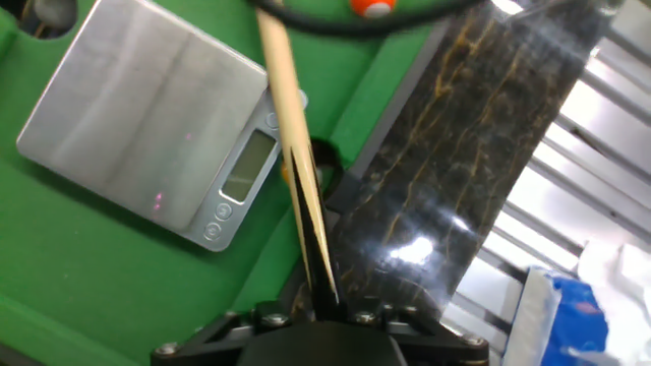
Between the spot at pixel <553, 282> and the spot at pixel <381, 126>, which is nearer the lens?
the spot at pixel <381, 126>
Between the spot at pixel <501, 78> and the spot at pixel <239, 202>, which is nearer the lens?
the spot at pixel <239, 202>
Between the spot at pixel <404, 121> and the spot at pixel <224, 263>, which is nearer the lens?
the spot at pixel <224, 263>
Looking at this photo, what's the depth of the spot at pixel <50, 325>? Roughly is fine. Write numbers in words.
ten inches
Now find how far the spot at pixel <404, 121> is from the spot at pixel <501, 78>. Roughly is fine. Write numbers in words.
three inches
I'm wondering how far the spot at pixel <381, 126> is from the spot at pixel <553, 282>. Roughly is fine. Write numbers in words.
seven inches
